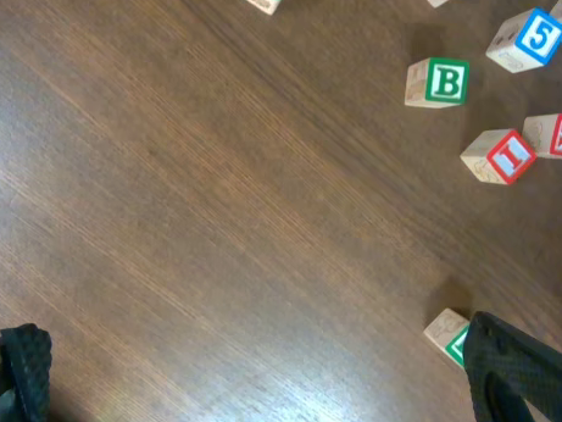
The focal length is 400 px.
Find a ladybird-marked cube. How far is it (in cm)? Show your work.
Position in the image: (528, 39)
Edges: (501, 25), (551, 56)
Apparent span = sqrt((551 - 501)**2 + (56 - 25)**2) = 59 px
Real span ~ 4.2 cm
Depth = focal length * real span / apparent span = 400 * 4.2 / 59 = 28.5 cm
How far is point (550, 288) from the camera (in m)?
0.340
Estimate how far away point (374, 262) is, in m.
0.324
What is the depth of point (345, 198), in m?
0.315
